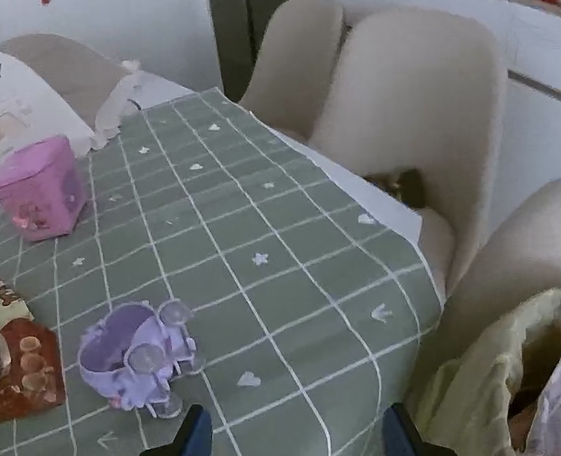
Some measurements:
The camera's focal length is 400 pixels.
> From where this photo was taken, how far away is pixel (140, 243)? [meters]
0.350m
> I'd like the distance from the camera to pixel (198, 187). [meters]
0.414m
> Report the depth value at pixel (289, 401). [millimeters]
215mm
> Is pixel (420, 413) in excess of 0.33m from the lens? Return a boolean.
False
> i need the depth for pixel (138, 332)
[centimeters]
20.8cm
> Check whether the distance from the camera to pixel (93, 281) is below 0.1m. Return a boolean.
False
